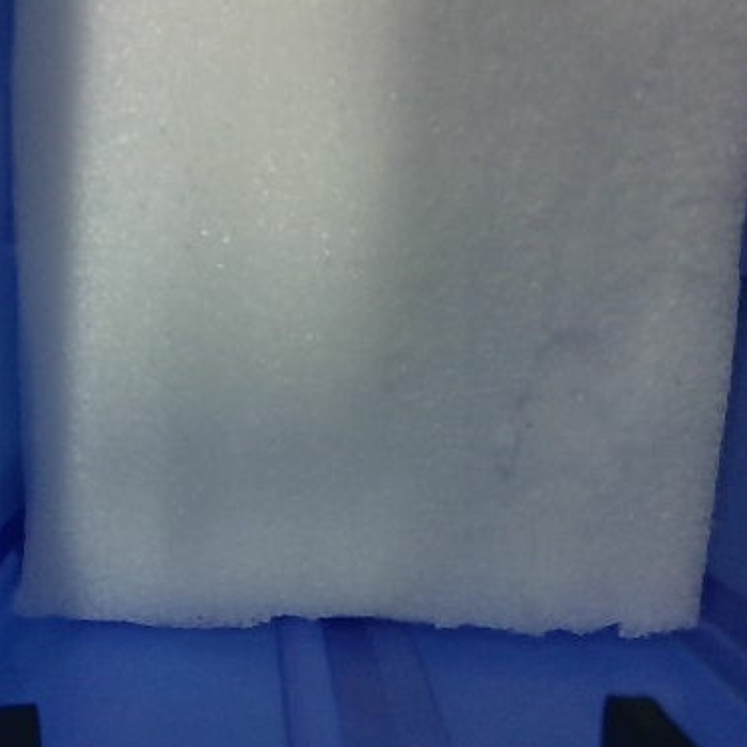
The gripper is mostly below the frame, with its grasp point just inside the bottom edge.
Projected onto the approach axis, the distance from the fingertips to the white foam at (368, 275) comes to six centimetres.
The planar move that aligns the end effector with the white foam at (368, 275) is two centimetres to the right and eight centimetres up.
